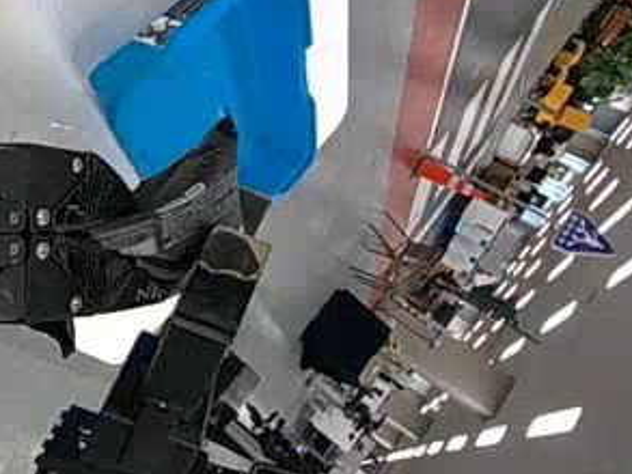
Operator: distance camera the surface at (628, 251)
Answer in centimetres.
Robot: The camera is 594.1 cm from the surface at (628, 251).
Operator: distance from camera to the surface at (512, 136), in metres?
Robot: Roughly 8.730 m from the viewpoint.
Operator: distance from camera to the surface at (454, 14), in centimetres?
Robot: 345.9 cm.
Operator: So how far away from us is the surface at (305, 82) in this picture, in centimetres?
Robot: About 55.2 cm from the camera.
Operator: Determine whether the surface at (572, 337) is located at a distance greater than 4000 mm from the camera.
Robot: yes
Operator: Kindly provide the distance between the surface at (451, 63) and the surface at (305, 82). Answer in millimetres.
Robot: roughly 3967 mm
